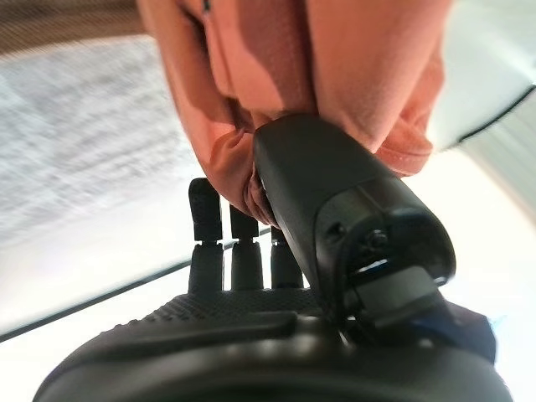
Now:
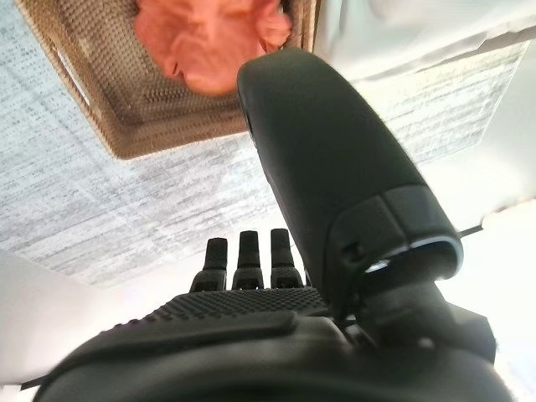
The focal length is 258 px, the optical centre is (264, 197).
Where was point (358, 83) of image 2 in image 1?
out of view
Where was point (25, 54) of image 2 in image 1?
out of view
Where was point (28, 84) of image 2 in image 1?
out of view
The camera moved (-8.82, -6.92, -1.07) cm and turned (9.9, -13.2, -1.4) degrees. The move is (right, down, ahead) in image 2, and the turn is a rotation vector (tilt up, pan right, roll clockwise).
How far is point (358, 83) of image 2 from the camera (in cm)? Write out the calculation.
Match in image 1: out of view, so can't triangulate
Depth ≈ 49.0 cm
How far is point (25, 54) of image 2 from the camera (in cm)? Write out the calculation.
Match in image 1: out of view, so can't triangulate
Depth ≈ 61.6 cm
